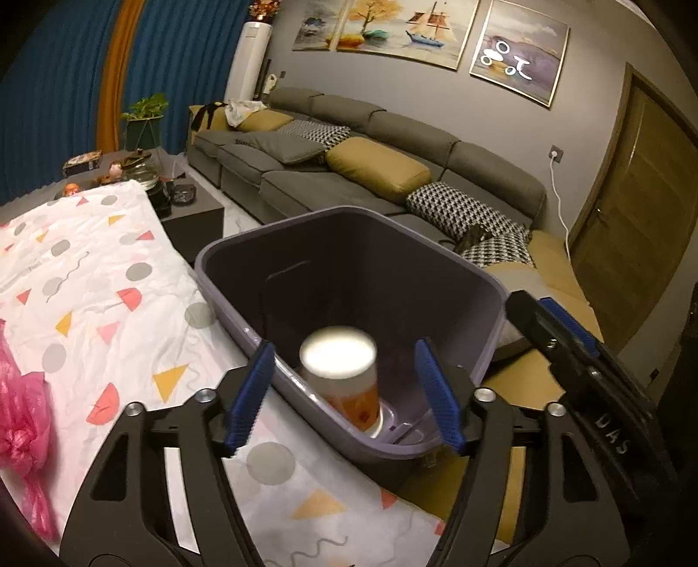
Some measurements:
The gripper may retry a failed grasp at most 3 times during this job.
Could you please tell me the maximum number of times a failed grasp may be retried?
A failed grasp may be retried at most 3 times.
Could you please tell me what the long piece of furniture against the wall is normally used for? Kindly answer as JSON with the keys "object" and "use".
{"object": "sofa", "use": "sitting and relaxing"}
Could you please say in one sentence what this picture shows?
The picture shows a gripper at an open bin on a patterned tablecloth, with a living room in the background.
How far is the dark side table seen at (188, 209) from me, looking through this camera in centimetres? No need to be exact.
79 cm
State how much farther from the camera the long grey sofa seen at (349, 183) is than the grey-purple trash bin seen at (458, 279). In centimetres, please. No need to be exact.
124 cm
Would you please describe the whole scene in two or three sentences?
A gripper with blue pads is positioned over a table covered with a white cloth printed with colourful shapes, where an open grey-purple bin holds a cup-like item with a pale top. A pink plastic bag lies at the left edge of the view. Behind the table is a living room with a long grey and mustard sofa, framed pictures, blue curtains and a wooden door.
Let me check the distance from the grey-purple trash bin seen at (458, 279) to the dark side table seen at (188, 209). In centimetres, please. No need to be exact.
88 cm
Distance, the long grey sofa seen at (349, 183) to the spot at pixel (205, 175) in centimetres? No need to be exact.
129 cm
